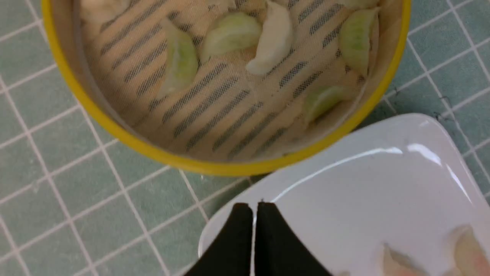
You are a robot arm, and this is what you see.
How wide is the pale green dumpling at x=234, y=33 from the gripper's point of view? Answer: approximately 25 millimeters
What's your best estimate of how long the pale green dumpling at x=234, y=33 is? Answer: approximately 46 millimeters
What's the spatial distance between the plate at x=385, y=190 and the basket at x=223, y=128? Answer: approximately 144 millimeters
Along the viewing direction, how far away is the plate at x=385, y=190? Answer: approximately 289 millimeters
